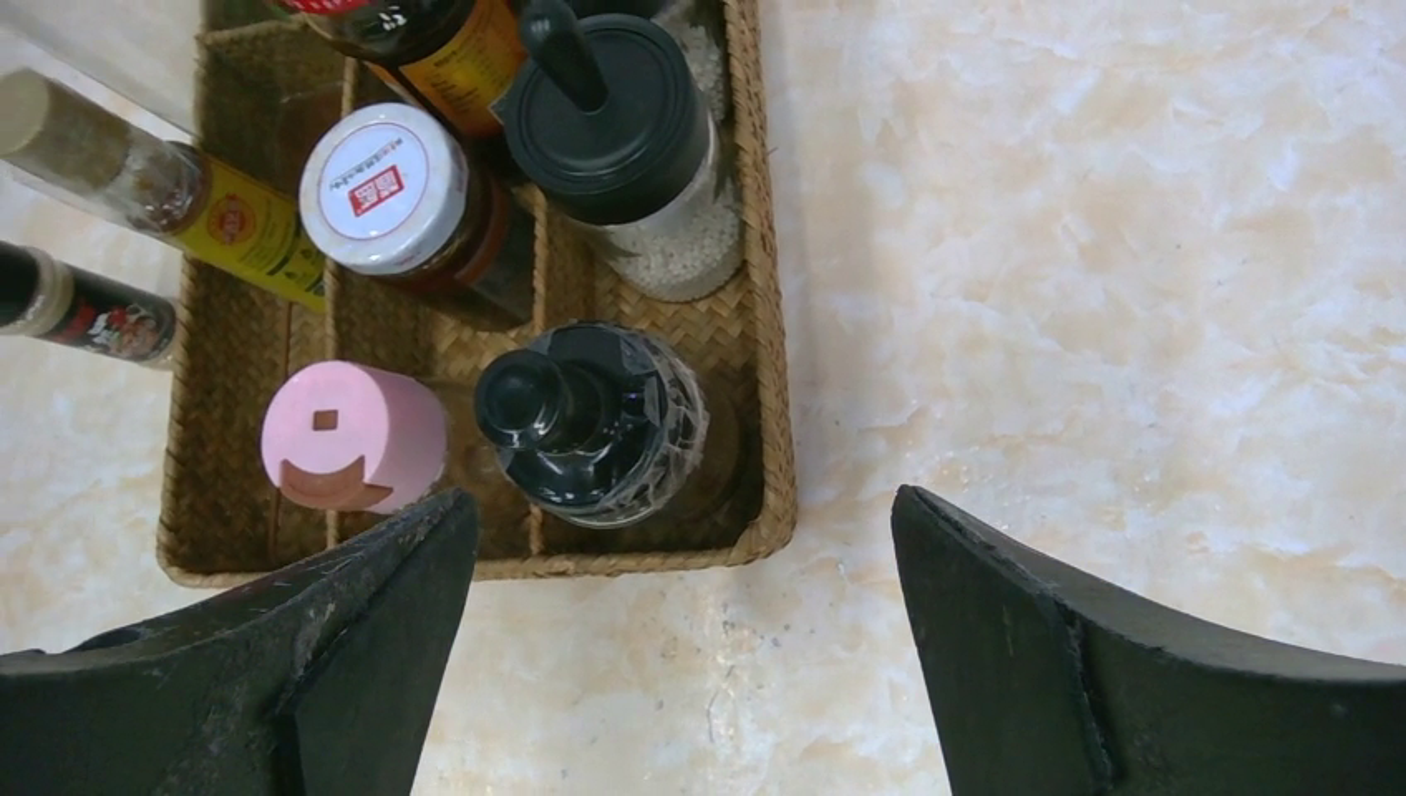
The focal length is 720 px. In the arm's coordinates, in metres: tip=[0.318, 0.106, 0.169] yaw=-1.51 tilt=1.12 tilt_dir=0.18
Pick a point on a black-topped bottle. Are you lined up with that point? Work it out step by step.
Black-topped bottle: pixel (607, 427)
Where the gripper would land if lowered vertically: (753, 529)
Gap right in the picture ≈ -0.031 m
Gap up in the picture ≈ 0.025 m
Picture right, in the arm's axes = (cos(yaw), sin(yaw)) = (cos(-1.51), sin(-1.51)) = (0.061, -0.998)
Picture up, in the arm's axes = (-sin(yaw), cos(yaw)) = (0.998, 0.061)
Move = gap right × picture right + gap up × picture up = -0.031 × (0.061, -0.998) + 0.025 × (0.998, 0.061) = (0.023, 0.032) m
Goal = tip + move = (0.318, 0.106) + (0.023, 0.032) = (0.341, 0.138) m
Length of the move = √(0.023² + 0.032²) = 0.039 m
Lined up (within 0.02 m)? 0.039 ≥ 0.02, so no
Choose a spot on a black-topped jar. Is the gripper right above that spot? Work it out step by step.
Black-topped jar: pixel (607, 120)
Where the gripper would land if lowered vertically: (753, 529)
Gap right in the picture ≈ -0.034 m
Gap up in the picture ≈ 0.119 m
Picture right, in the arm's axes = (cos(yaw), sin(yaw)) = (cos(-1.51), sin(-1.51)) = (0.061, -0.998)
Picture up, in the arm's axes = (-sin(yaw), cos(yaw)) = (0.998, 0.061)
Move = gap right × picture right + gap up × picture up = -0.034 × (0.061, -0.998) + 0.119 × (0.998, 0.061) = (0.117, 0.041) m
Goal = tip + move = (0.318, 0.106) + (0.117, 0.041) = (0.435, 0.147) m
Length of the move = √(0.117² + 0.041²) = 0.124 m
Lined up (within 0.02 m)? 0.124 ≥ 0.02, so no
